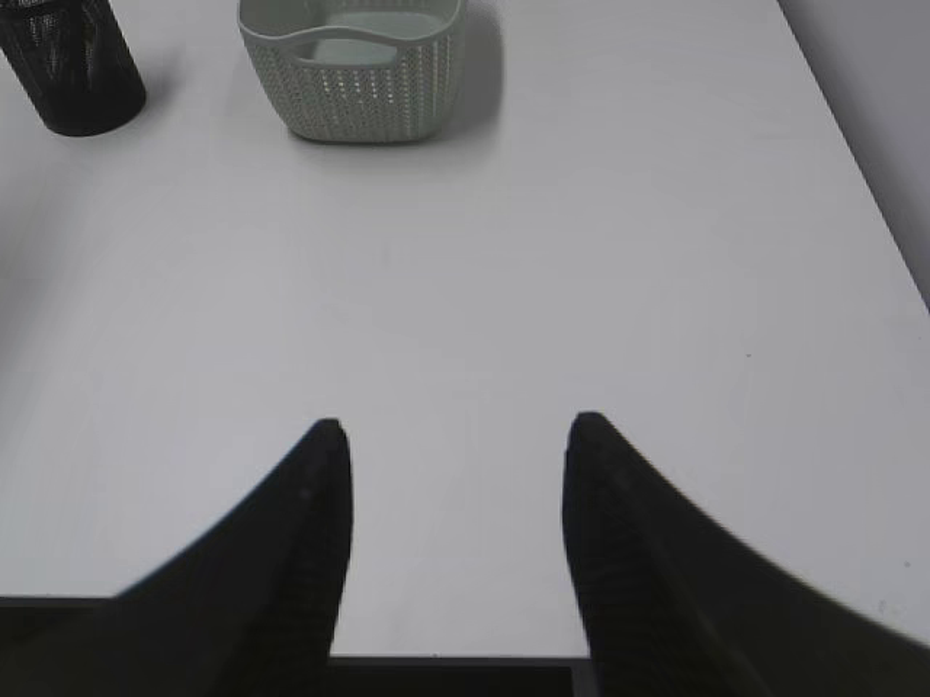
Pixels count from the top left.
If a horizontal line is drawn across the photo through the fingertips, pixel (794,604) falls below it.
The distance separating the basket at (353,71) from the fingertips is 39 centimetres.
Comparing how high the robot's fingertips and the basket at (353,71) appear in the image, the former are lower.
